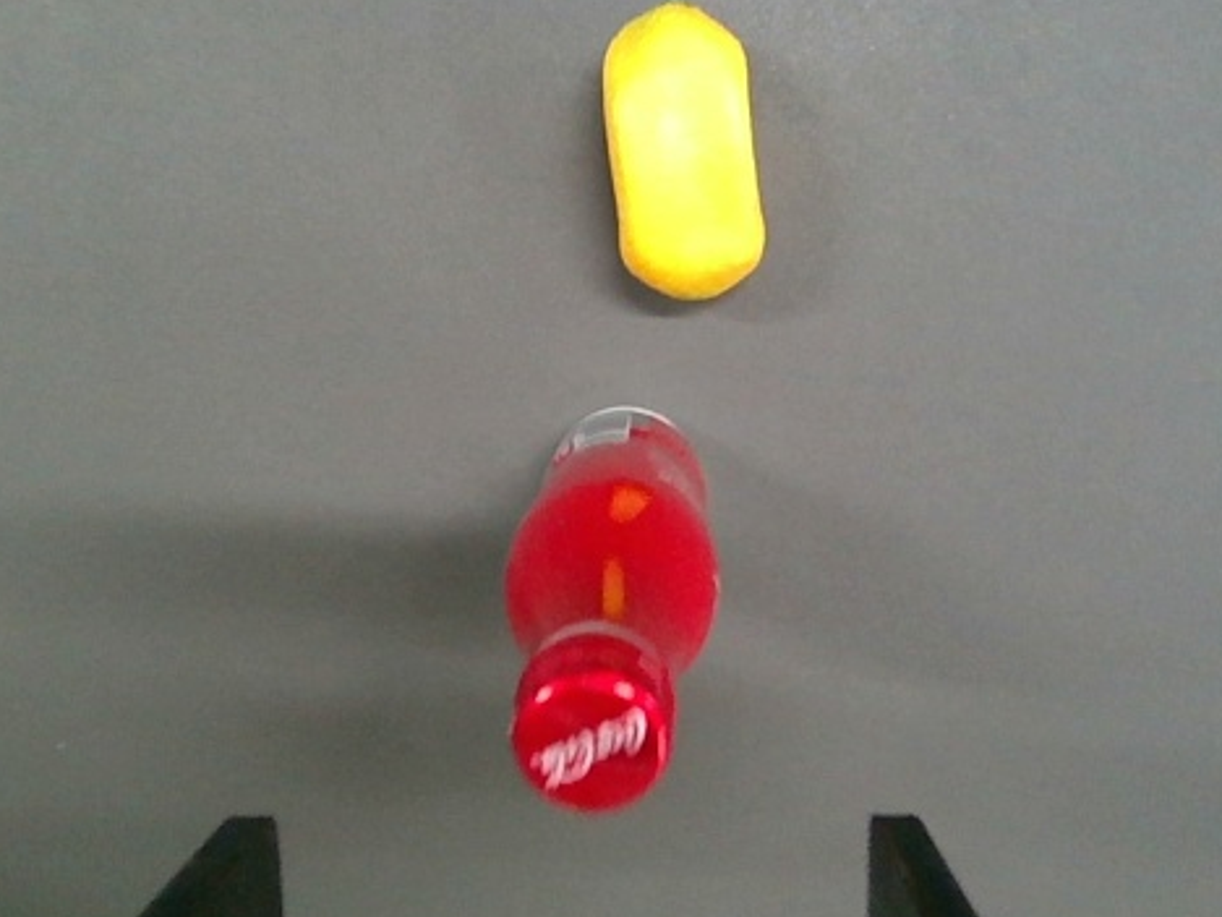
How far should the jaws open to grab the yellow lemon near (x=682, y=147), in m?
0.04 m.
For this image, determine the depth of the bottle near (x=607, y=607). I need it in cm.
20 cm.
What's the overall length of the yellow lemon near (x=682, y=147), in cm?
8 cm.
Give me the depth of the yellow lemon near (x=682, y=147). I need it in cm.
28 cm.
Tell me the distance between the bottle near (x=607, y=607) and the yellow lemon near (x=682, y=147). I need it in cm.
14 cm.
